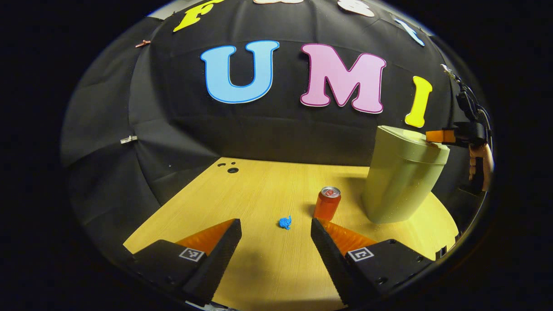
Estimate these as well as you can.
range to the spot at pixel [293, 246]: 28.7 cm
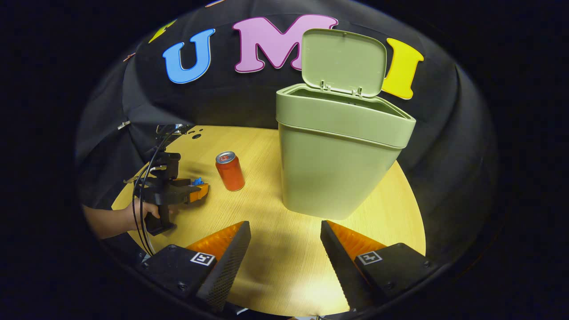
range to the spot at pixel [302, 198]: 26.9 cm
